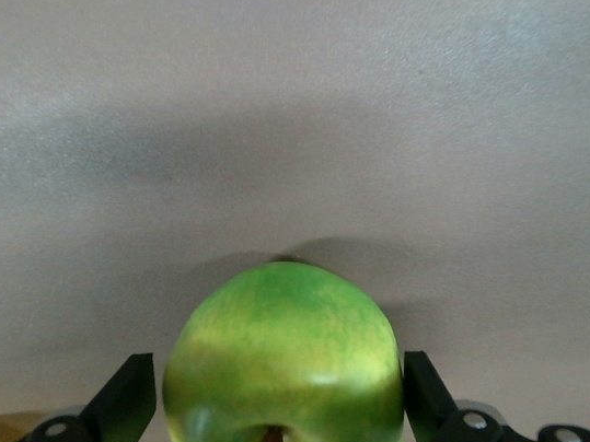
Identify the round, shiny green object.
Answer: It is a green apple.
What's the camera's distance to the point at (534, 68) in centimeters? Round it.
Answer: 15 cm
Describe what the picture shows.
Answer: A green apple sits between two black gripper fingers in front of a plain greyish surface.
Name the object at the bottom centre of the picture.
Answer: A green apple
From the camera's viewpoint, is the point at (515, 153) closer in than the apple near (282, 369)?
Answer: no
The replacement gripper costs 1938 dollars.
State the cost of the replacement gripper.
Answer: 1938 dollars
